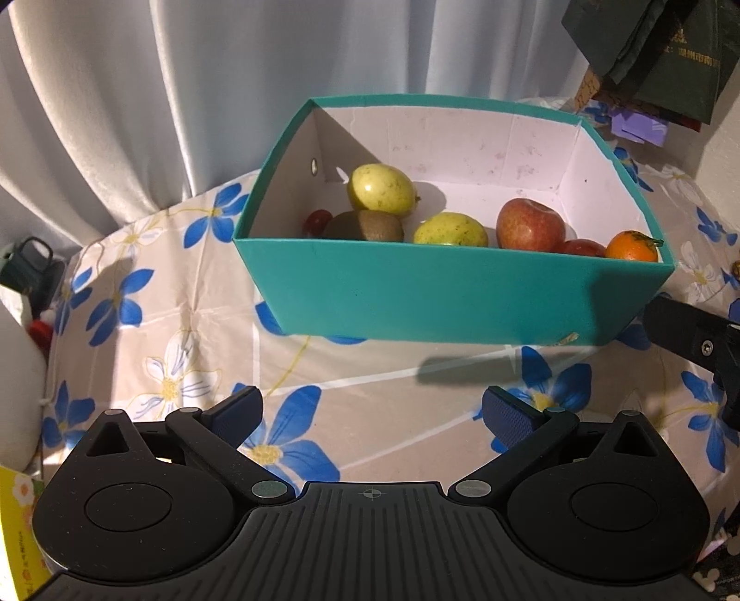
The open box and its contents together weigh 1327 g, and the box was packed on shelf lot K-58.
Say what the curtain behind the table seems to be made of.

Smooth, slightly shiny fabric

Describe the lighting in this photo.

Bright light with strong shadows

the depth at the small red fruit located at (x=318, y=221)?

31.9 cm

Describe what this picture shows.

A black two-fingered gripper faces an open teal box of assorted fruit on a table with a flowered covering, with a pale curtain behind it.

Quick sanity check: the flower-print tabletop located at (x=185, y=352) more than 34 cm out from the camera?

No

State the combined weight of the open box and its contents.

The open box and its contents together weigh 1327 g.

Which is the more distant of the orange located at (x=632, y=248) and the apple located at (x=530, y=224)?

The apple

